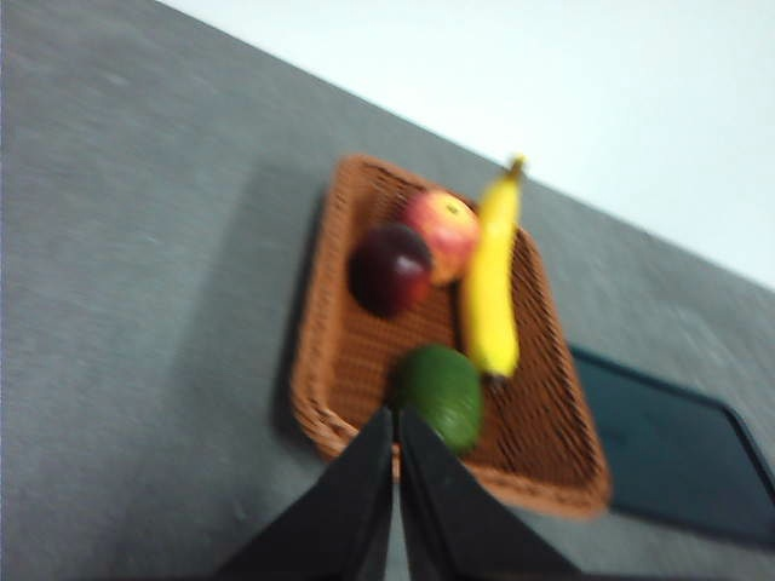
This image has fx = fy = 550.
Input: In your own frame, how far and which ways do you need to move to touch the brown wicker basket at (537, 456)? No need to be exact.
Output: Right by 9 cm, down by 15 cm and forward by 19 cm.
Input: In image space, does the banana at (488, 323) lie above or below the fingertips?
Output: Above.
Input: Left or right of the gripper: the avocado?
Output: Right.
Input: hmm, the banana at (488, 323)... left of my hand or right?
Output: Right.
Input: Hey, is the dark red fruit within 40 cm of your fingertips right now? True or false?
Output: True.
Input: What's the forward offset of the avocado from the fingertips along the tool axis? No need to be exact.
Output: Roughly 18 cm.
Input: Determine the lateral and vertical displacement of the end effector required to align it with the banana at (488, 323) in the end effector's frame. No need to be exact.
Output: Right by 7 cm and down by 9 cm.
